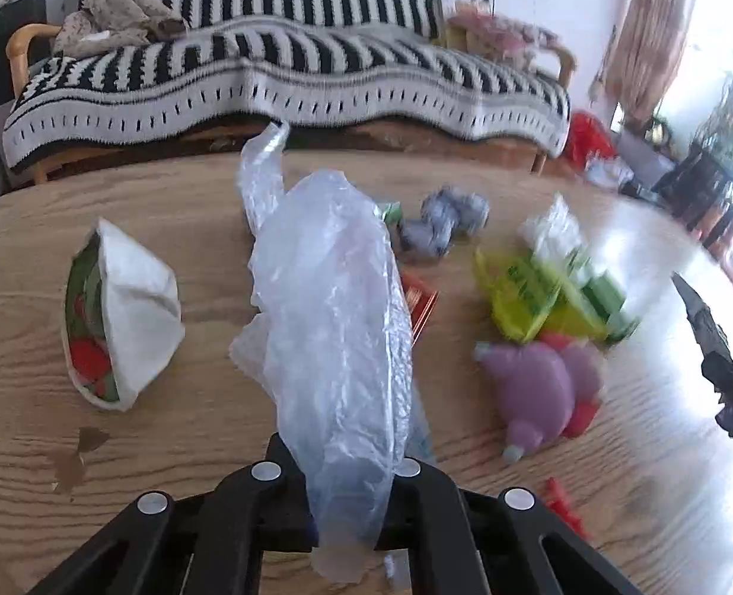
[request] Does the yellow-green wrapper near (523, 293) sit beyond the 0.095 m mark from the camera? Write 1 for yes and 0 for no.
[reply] 1
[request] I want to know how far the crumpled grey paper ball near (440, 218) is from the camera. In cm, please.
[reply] 25.2 cm
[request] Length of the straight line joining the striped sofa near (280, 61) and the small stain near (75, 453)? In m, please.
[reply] 0.818 m
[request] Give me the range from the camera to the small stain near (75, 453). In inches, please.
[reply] 4.8 in
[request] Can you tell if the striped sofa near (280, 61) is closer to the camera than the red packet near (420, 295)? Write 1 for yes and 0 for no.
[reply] 0
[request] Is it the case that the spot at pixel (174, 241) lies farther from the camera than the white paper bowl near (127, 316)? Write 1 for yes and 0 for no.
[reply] 1
